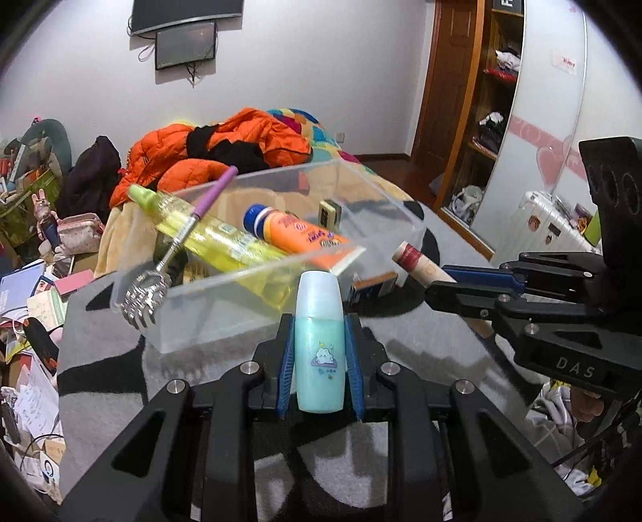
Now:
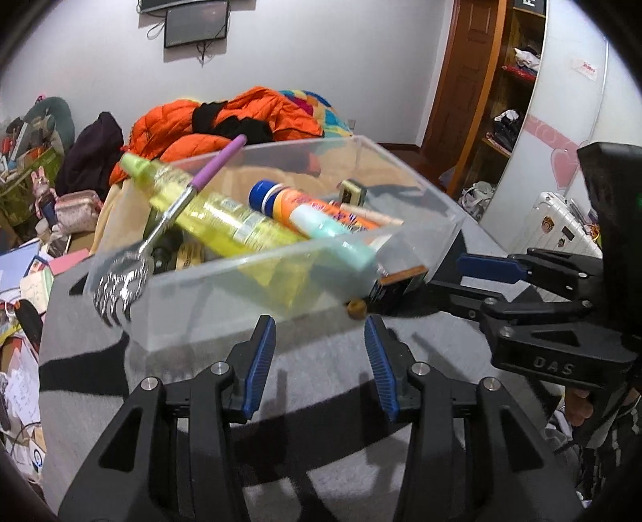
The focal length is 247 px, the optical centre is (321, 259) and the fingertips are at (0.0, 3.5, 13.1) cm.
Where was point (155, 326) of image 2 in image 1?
[167, 333]
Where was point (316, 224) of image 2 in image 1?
[299, 242]
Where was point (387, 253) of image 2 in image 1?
[360, 262]
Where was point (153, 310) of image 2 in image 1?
[164, 319]
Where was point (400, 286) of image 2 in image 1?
[373, 290]
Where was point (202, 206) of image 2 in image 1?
[203, 230]
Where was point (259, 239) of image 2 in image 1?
[252, 256]
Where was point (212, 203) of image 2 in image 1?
[212, 228]
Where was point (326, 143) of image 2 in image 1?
[308, 167]
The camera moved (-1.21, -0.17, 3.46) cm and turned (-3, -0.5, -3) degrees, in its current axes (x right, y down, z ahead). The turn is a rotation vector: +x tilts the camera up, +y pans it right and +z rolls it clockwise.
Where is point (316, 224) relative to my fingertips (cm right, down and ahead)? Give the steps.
In image 1: (299, 242)
Lens distortion: too large to triangulate
Depth by eye ≈ 18.1 cm
Right of the camera = (x − centre x) × depth / focal length = (316 − 321) × 18.1 / 247 = -0.4 cm
Down from the camera = (y − centre y) × depth / focal length = (224 − 259) × 18.1 / 247 = -2.6 cm
From the fingertips = (right, down, depth) − fingertips = (-0.4, -2.6, 18.1) − (0.0, 3.5, 13.1) = (-0.4, -6.1, 5.0) cm
Between the fingers? no
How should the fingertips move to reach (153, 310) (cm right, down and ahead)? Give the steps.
In image 1: (164, 319)
Lens distortion: too large to triangulate
Depth by eye ≈ 11.3 cm
Right of the camera ≈ -9.5 cm
Down from the camera ≈ 2.9 cm
From the fingertips = (right, down, depth) − fingertips = (-9.5, 2.9, 11.3) − (0.0, 3.5, 13.1) = (-9.5, -0.6, -1.8) cm
Between the fingers? no
